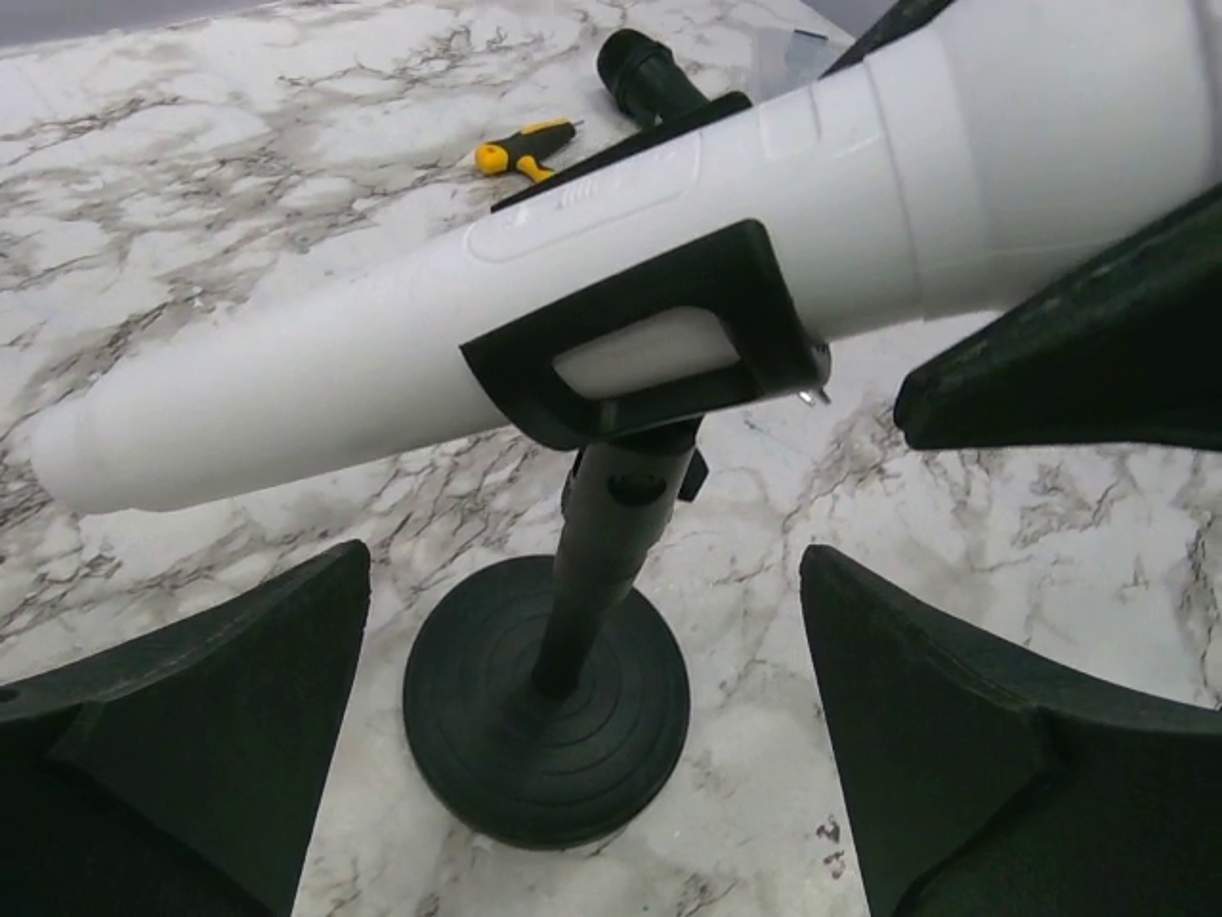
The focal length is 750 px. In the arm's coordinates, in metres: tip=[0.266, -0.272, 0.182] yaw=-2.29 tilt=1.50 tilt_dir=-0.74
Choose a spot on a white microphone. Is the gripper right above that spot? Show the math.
White microphone: pixel (951, 170)
Spot straight below the gripper: (583, 562)
Error right in the image ≈ 0.027 m
Error up in the image ≈ 0.004 m
Image right, in the arm's axes = (cos(yaw), sin(yaw)) = (cos(-2.29), sin(-2.29)) = (-0.659, -0.752)
Image up, in the arm's axes = (-sin(yaw), cos(yaw)) = (0.752, -0.659)
Move = error right × image right + error up × image up = 0.027 × (-0.659, -0.752) + 0.004 × (0.752, -0.659) = (-0.015, -0.023) m
New position = tip + move = (0.266, -0.272) + (-0.015, -0.023) = (0.251, -0.295) m
Length of the move = √((-0.015)² + (-0.023)²) = 0.027 m
Lined up (within 0.02 m)? 0.027 ≥ 0.02, so no
